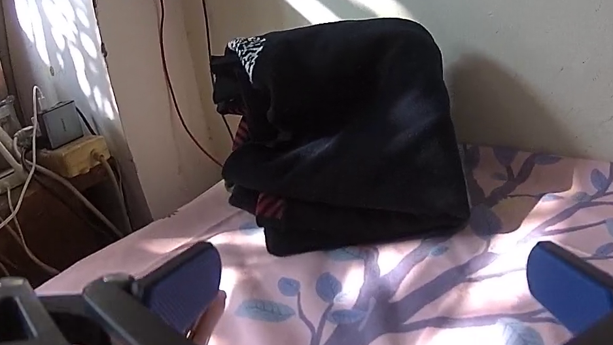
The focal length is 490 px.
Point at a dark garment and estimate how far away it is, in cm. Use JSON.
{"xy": [343, 153], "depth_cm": 40.5}
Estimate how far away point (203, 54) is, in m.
0.69
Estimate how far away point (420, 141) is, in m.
0.40
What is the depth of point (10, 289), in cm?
7.4
